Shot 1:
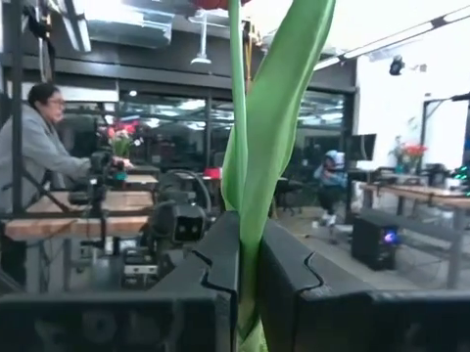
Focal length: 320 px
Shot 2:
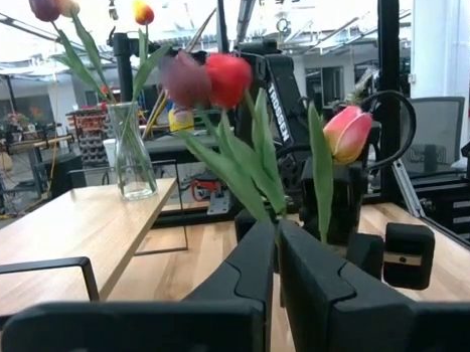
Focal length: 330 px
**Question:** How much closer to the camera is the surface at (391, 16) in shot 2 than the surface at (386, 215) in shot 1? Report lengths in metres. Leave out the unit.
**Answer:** 2.89

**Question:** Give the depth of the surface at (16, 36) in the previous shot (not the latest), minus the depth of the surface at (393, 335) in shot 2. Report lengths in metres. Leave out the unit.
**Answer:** 1.37

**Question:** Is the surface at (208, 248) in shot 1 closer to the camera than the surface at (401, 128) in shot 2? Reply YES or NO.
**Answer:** YES

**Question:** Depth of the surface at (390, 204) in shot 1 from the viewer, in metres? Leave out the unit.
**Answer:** 3.82

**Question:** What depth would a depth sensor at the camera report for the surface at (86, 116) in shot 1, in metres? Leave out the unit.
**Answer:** 4.39

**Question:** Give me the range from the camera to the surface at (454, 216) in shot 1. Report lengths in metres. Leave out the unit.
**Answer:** 2.92

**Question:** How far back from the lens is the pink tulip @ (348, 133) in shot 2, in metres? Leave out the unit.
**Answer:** 0.28

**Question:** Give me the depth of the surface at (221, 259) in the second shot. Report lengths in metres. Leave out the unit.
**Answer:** 0.59

